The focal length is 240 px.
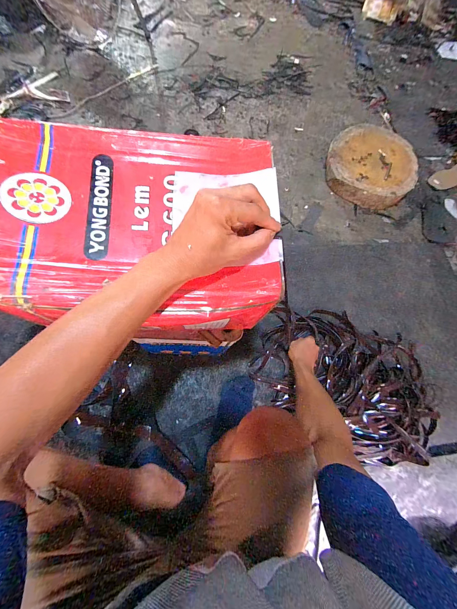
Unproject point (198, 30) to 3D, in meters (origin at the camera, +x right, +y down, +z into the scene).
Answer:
(-0.150, -1.392, 1.239)

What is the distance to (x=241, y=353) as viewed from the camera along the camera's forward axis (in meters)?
0.732

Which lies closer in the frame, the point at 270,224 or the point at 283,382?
the point at 270,224

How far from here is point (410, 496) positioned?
24.55 inches

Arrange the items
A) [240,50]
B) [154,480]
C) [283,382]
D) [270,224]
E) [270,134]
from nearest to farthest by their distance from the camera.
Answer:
[270,224], [154,480], [283,382], [270,134], [240,50]

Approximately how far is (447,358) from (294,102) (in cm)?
120.4

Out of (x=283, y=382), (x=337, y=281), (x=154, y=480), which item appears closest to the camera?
(x=154, y=480)

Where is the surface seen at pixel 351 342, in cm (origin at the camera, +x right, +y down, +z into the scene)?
(35.5, 11.0, 70.4)

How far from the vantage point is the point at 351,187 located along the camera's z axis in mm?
928

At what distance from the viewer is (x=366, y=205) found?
92.5 cm

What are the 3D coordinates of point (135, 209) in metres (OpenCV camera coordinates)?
(-0.119, -0.121, 0.312)

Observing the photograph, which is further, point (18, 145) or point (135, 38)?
point (135, 38)

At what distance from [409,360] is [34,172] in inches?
36.52

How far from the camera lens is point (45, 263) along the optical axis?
269mm

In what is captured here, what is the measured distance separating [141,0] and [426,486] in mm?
2296

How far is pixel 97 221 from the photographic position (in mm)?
300

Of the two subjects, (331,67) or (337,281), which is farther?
(331,67)

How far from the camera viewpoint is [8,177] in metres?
0.277

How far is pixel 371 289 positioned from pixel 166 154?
748 mm

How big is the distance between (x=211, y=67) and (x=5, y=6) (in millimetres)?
891

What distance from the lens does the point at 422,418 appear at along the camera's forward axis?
64.5 centimetres

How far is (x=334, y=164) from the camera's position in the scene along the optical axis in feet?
3.021

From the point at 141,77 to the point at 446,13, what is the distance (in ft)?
5.569
